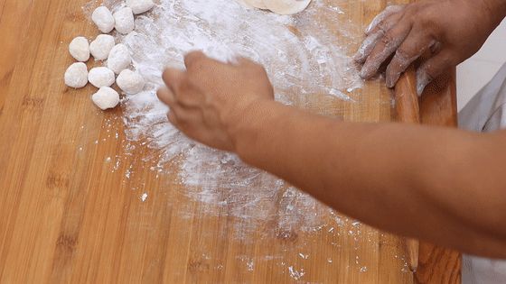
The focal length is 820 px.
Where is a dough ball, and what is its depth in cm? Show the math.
Pixel: (119, 59)
Edges: (115, 72), (124, 44)
Span in pixels = √((124 − 115)² + (72 − 44)²) = 29 px
Actual span ≈ 3.3 cm
Distance = focal length × actual span ÷ span in pixels = 820 × 3.3 ÷ 29 = 93.3 cm
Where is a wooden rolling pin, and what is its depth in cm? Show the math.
Pixel: (408, 116)
Edges: (408, 68), (414, 270)
Span in pixels = √((414 − 408)² + (270 − 68)²) = 202 px
Actual span ≈ 22.1 cm
Distance = focal length × actual span ÷ span in pixels = 820 × 22.1 ÷ 202 = 89.7 cm
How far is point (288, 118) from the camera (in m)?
0.704
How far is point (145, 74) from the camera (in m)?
0.921
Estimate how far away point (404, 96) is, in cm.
90.0
